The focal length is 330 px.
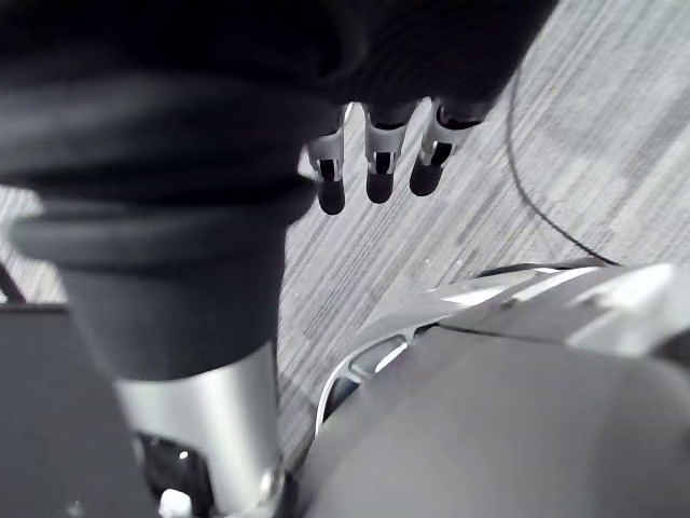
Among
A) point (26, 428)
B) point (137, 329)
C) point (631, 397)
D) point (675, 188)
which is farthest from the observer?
point (675, 188)

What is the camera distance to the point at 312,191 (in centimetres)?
6.9

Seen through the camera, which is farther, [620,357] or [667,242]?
[667,242]

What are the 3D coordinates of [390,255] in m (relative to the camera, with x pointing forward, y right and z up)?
(0.635, 0.107, 0.030)

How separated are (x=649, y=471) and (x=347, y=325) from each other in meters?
0.591

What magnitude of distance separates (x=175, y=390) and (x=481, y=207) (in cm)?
60.8

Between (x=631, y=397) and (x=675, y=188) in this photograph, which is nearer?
(x=631, y=397)

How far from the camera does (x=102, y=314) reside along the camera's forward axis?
53 millimetres

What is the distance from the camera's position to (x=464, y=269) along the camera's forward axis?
58.1 centimetres

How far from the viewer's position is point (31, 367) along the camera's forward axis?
38.2 centimetres

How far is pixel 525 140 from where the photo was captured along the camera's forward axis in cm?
55.8

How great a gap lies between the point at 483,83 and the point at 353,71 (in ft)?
0.125

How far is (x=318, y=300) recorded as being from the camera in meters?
0.687

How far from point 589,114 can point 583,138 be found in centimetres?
3.9

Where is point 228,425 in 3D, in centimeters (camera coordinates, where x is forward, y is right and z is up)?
(6.4, -2.1, -3.1)

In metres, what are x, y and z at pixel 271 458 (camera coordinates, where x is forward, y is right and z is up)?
(0.071, -0.014, -0.041)

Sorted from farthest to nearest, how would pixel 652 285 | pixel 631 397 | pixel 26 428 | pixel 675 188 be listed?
pixel 675 188 → pixel 26 428 → pixel 652 285 → pixel 631 397

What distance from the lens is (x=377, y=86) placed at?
0.072 metres

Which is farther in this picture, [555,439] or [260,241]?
[555,439]

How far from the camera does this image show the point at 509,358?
11.5 cm

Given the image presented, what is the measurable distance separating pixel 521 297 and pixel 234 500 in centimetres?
13.6

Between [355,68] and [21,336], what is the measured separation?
0.547 metres

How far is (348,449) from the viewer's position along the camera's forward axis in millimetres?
124
